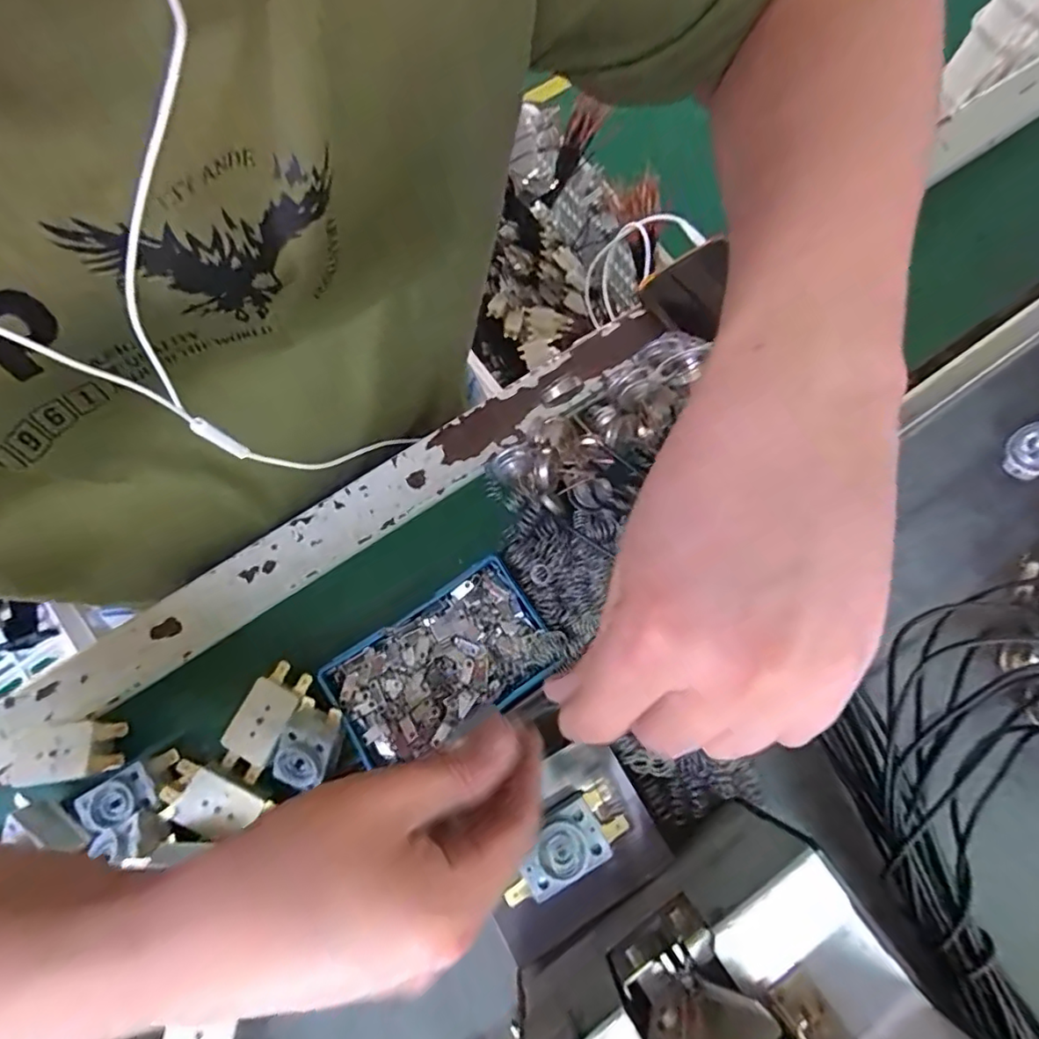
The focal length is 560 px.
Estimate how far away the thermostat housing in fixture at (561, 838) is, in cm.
24.5
